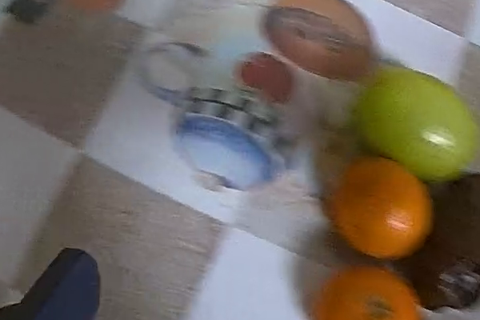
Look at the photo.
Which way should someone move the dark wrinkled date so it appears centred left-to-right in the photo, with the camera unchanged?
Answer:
Left.
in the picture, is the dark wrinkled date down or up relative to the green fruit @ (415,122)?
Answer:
Down.
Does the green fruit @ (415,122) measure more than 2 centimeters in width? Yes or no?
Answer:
Yes.
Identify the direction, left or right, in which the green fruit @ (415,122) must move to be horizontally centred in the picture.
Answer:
Left.
